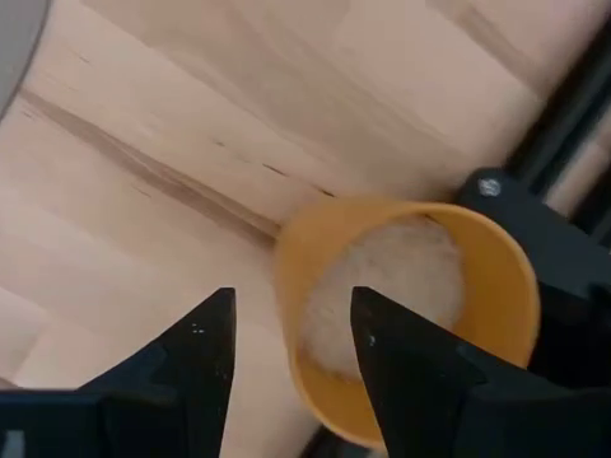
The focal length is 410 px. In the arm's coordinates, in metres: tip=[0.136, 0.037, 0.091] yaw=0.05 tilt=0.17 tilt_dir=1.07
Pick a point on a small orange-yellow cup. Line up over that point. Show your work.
Small orange-yellow cup: at (498, 322)
Spot straight below the gripper: (258, 221)
Error right in the picture ≈ 0.092 m
Error up in the picture ≈ -0.029 m
Picture right, in the arm's axes = (cos(yaw), sin(yaw)) = (cos(0.05), sin(0.05)) = (0.999, 0.050)
Picture up, in the arm's axes = (-sin(yaw), cos(yaw)) = (-0.050, 0.999)
Move = error right × picture right + error up × picture up = 0.092 × (0.999, 0.050) + (-0.029) × (-0.050, 0.999) = (0.093, -0.024) m
Target = tip + move = (0.136, 0.037) + (0.093, -0.024) = (0.229, 0.013) m
Length of the move = √(0.093² + (-0.024)²) = 0.096 m
Already lined up (within 0.02 m)? 0.096 ≥ 0.02, so no
